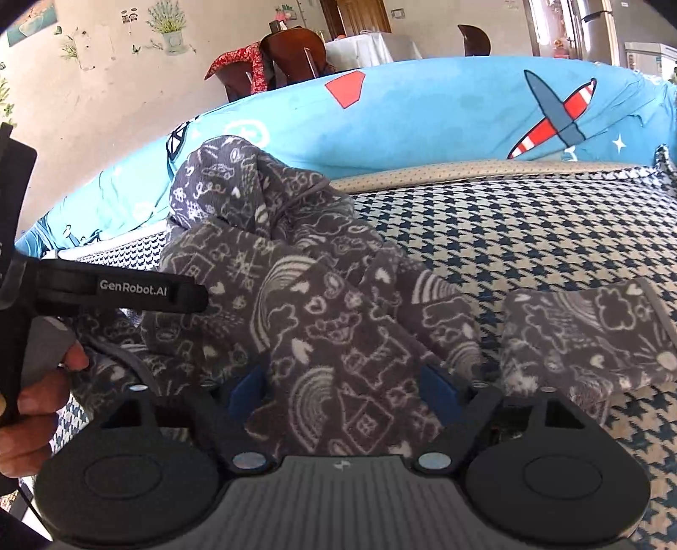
(1) What is the direct line distance between the spot at column 153, row 306 and the spot at column 409, row 265?
Options: 181 mm | 120 mm | 275 mm
Solution: 181 mm
(2) What is the direct line distance between the spot at column 423, row 438 and the spot at column 447, row 39?
Options: 4177 mm | 6114 mm
Solution: 4177 mm
(3) What is the direct line distance between the spot at column 394, row 96 and the spot at column 313, row 70?
Options: 476 mm | 752 mm | 1188 mm
Solution: 1188 mm
(4) depth of the spot at column 313, row 70
Options: 1232 mm | 779 mm
Solution: 1232 mm
(5) what depth is the spot at column 394, row 96 at
Options: 584 mm | 374 mm | 912 mm | 1424 mm
Solution: 374 mm
(6) Can you tell if the spot at column 409, row 265 is closer to the camera than the spot at column 427, row 330?
Options: Yes | No
Solution: No
